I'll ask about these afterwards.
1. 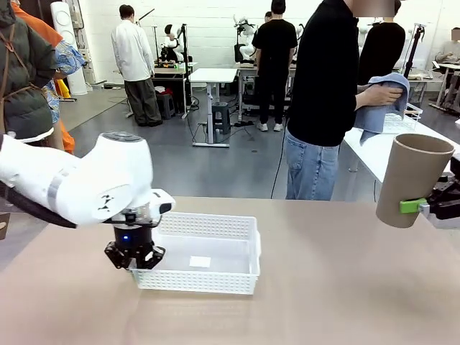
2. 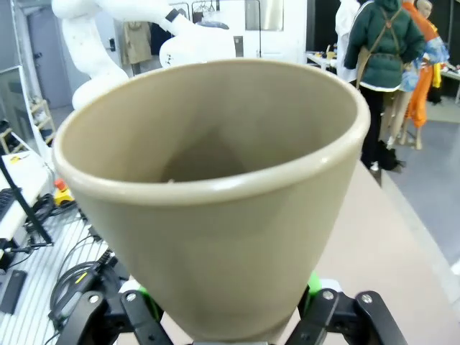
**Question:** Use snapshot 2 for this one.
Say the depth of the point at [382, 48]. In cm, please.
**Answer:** 142cm

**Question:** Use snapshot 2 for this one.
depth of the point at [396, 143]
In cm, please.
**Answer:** 252cm

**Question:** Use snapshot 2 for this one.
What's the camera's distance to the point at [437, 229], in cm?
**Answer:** 152cm

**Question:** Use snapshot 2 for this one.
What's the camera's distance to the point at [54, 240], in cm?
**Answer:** 68cm

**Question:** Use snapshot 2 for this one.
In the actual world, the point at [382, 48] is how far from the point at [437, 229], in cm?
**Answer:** 139cm

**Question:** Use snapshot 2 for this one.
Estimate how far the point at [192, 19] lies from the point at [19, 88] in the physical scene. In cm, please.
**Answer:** 337cm

